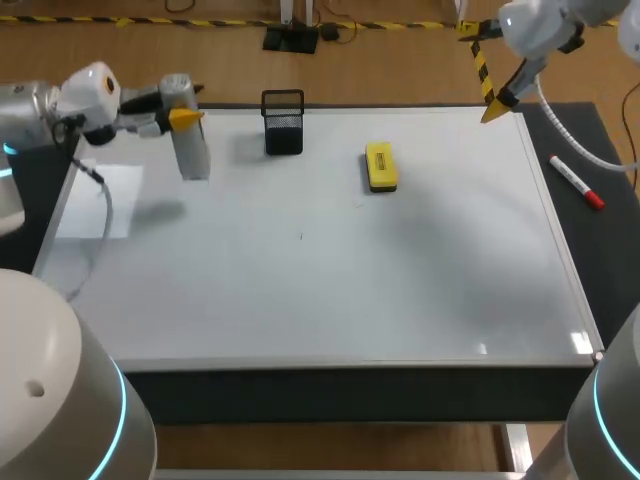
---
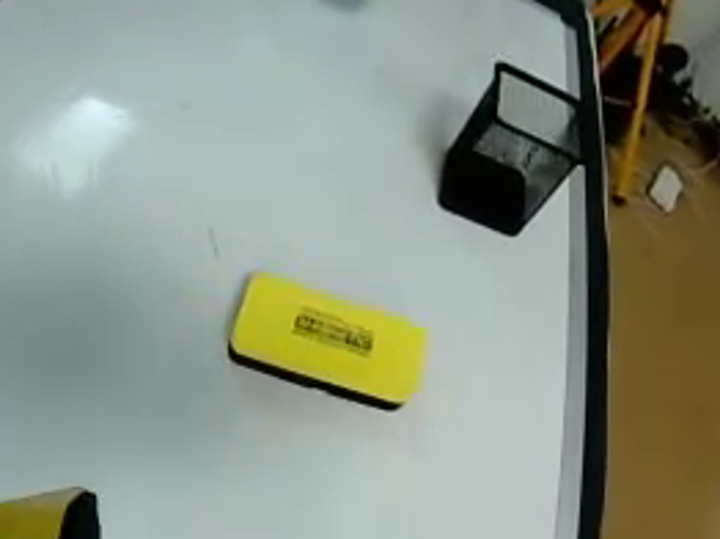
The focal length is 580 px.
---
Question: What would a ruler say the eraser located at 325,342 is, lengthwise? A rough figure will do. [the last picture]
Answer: I'd say 11 cm.

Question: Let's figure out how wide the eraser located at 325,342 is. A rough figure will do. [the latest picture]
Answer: roughly 5 cm

